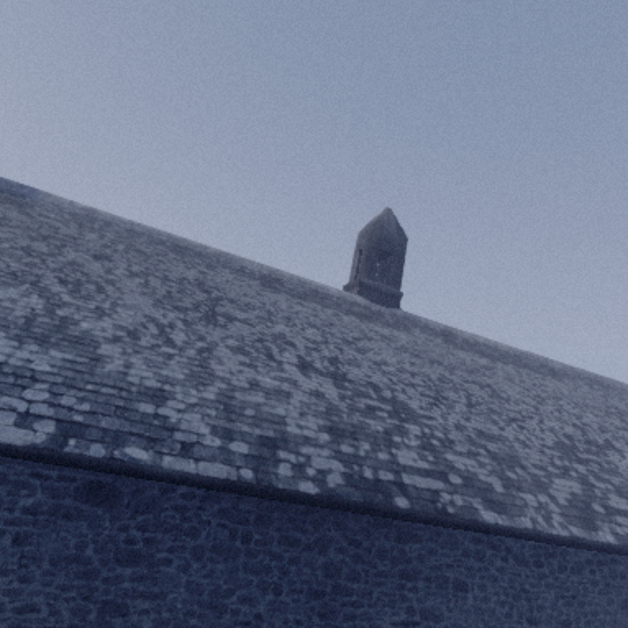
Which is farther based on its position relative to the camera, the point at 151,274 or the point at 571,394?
the point at 571,394

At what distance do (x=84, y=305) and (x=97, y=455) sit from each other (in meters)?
4.07

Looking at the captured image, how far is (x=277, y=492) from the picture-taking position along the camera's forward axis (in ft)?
32.3

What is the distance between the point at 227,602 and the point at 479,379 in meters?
11.0

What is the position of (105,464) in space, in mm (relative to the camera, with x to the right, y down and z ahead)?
(-3159, 2242, 8938)

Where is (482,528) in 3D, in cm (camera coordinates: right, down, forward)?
(353, 432, 1129)

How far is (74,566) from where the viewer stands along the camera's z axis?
8.77m

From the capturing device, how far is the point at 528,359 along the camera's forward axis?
2095 cm

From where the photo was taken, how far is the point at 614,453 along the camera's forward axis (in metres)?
16.7

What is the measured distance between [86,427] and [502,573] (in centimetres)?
866

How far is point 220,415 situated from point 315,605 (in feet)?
12.0

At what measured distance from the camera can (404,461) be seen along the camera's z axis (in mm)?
11965

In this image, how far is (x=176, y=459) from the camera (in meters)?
9.50

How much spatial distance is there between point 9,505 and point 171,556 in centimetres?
250

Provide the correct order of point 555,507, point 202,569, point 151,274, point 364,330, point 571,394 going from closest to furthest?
point 202,569 → point 555,507 → point 151,274 → point 364,330 → point 571,394

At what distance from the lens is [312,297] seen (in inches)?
694

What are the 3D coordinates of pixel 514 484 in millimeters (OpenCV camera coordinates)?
(4873, 4017, 13000)

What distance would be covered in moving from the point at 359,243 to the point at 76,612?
47.2 ft

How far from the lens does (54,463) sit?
28.6ft

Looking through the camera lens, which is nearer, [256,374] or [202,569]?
[202,569]

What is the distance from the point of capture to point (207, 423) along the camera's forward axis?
10.5 metres

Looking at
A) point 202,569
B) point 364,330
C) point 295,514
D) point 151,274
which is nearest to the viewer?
point 202,569

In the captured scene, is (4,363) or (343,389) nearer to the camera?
(4,363)
